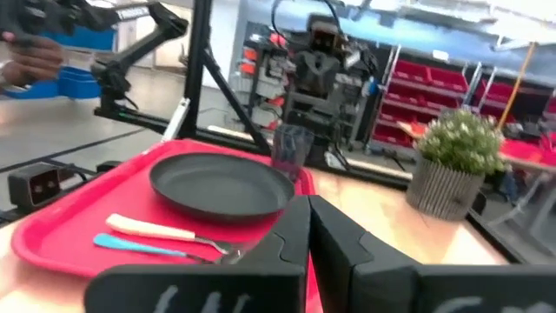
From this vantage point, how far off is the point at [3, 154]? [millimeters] Roughly 2161 mm from the viewpoint.
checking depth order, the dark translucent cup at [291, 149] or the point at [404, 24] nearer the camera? The dark translucent cup at [291, 149].
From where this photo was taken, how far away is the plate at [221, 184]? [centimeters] Close to 52.3 cm.
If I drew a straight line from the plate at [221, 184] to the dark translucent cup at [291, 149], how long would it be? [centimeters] I get 16.0 cm.
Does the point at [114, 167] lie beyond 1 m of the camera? no
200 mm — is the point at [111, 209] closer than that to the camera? no
